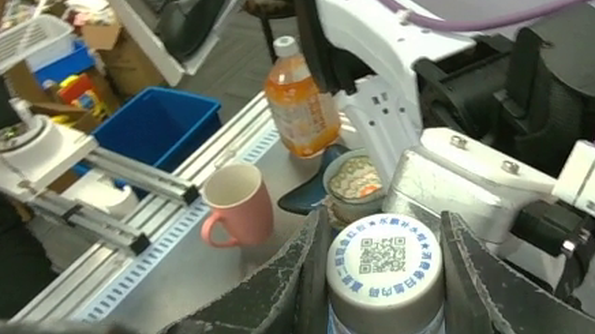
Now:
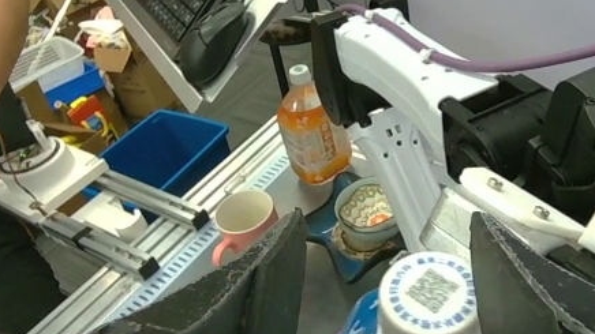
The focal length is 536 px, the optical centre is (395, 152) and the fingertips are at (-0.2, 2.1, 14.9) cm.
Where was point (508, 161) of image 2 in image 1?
[477, 120]
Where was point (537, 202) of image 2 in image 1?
[504, 157]
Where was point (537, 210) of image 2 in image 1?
[505, 165]
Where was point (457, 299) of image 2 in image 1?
[411, 262]
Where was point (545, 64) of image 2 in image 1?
[519, 20]
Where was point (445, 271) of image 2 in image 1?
[398, 233]
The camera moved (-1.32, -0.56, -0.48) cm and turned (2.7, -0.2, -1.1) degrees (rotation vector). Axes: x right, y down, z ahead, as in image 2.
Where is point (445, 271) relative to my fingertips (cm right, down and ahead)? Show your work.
Match in image 1: (398, 233)
Lens distortion: small
With the camera's turn undone = (398, 233) rotated by (-2.7, 0.2, 1.1) degrees = (398, 259)
Disparity in x = 398 - 445 = -47 px
Pixels from centre = 398 - 395 = 3 px
Depth = (focal length × move right - pixels from centre × move ahead) / disparity = (536 × (-1.32) - 3 × (-0.48)) / (-47) = (-707.52 - (-1.44)) / (-47) = -706.08 / (-47) = 15.0 cm
Right of the camera = (x - centre x) × depth / focal length = (445 - 395) × 15.0 / 536 = 1.4 cm
Down from the camera = (y - centre y) × depth / focal length = (271 - 152) × 15.0 / 536 = 3.3 cm
From the fingertips = (right, down, depth) - fingertips = (1.4, 3.3, 15.0) - (-0.2, 2.1, 14.9) = (1.6, 1.2, 0.1) cm
Between the fingers? yes
